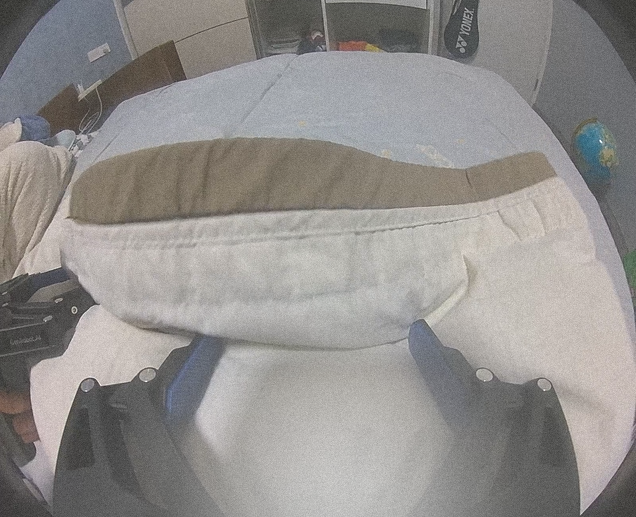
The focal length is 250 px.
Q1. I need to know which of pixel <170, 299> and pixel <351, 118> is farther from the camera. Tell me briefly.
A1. Farther: pixel <351, 118>

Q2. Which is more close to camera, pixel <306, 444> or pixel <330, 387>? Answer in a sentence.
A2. The closer one is pixel <306, 444>.

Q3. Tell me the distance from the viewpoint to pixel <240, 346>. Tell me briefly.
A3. Somewhere near 11.6 centimeters.

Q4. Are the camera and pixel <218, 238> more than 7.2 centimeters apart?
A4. yes

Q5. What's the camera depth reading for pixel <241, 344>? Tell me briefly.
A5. Looks like 11.6 centimeters.

